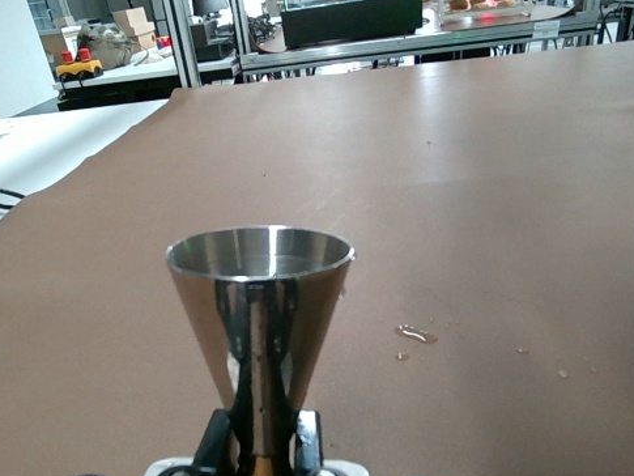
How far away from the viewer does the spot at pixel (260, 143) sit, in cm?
The spot at pixel (260, 143) sits about 77.4 cm away.
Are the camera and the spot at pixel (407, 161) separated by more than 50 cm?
Yep.
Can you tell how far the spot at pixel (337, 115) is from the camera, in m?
Approximately 0.867 m.
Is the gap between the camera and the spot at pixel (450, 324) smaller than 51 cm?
Yep.
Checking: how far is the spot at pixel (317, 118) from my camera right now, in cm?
Approximately 86.6 cm.
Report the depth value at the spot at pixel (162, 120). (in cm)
100.4 cm, roughly.
